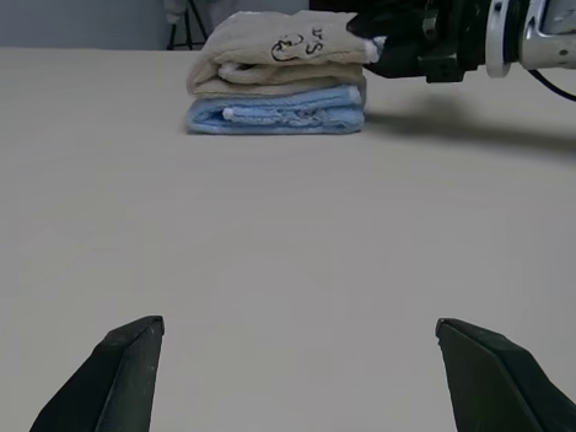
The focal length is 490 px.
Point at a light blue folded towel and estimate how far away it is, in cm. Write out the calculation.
Position in the image: (278, 109)
Opposite edges: (188, 109), (362, 109)
Apparent size = 362 - 188 = 174 px
Real size ≈ 17.9 cm
Depth = focal length · real size / apparent size = 490 · 17.9 / 174 = 50.4 cm
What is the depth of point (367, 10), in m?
0.436
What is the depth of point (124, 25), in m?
1.812
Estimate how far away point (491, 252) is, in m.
0.323
